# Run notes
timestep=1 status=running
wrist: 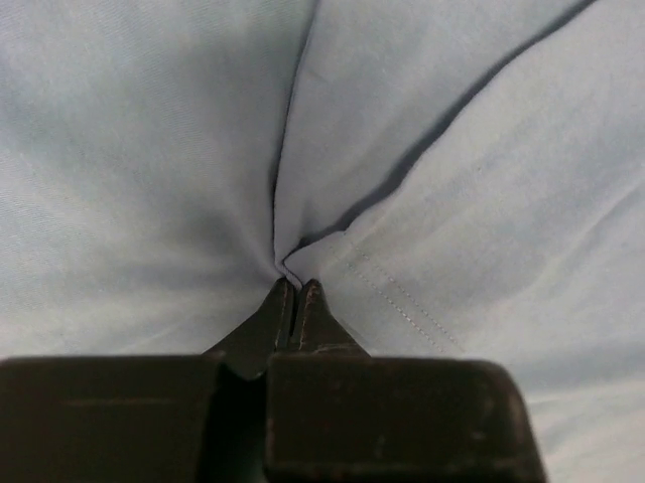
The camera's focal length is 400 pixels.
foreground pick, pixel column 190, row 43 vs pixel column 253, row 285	Pixel column 190, row 43
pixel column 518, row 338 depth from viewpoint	181 mm
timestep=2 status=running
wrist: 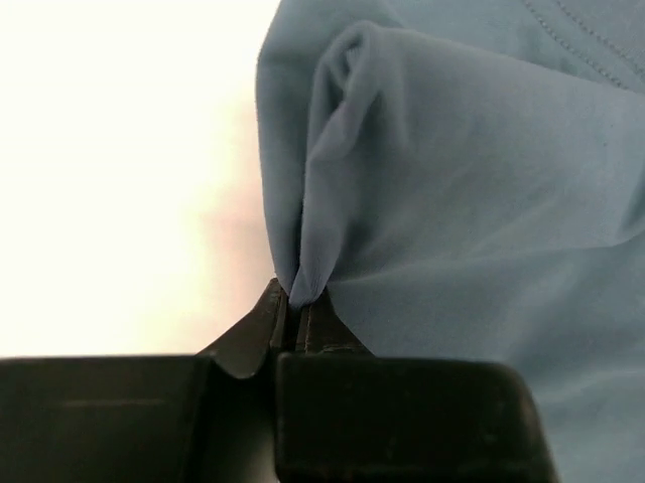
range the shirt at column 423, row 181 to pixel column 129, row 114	151 mm
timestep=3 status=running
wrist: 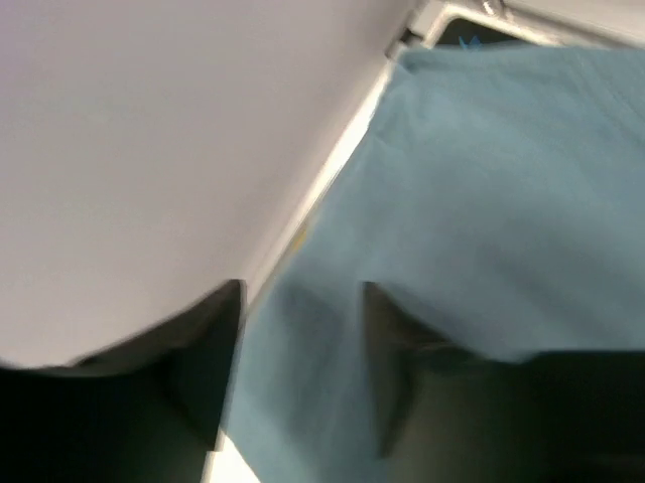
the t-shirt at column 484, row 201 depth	175 mm
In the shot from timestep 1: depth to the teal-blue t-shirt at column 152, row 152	120 mm
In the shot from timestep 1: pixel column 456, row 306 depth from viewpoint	168 mm
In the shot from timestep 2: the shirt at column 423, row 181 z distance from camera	154 mm
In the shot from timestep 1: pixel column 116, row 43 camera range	107 mm
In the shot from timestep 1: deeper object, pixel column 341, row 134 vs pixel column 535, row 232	Pixel column 535, row 232
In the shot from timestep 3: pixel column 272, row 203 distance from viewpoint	245 mm
